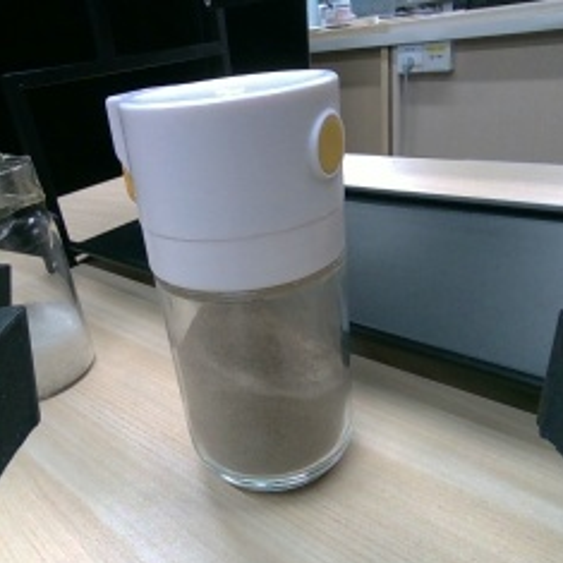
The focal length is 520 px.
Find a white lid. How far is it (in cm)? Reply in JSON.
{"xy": [228, 142], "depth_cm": 12.7}
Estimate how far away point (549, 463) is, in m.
0.186
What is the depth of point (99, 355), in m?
0.292
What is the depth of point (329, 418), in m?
0.178
